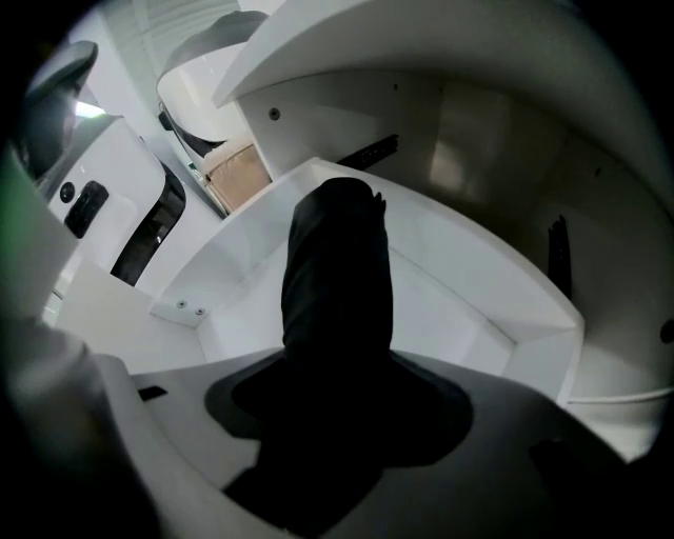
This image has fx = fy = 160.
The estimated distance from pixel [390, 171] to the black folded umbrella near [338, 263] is 34 centimeters.
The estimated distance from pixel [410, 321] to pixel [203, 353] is 27 centimeters.
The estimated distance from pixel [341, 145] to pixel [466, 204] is 46 centimeters.
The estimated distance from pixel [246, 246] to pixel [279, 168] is 11 centimeters.
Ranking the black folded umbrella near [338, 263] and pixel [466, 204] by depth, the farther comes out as pixel [466, 204].
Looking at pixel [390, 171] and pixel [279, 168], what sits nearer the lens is pixel [279, 168].
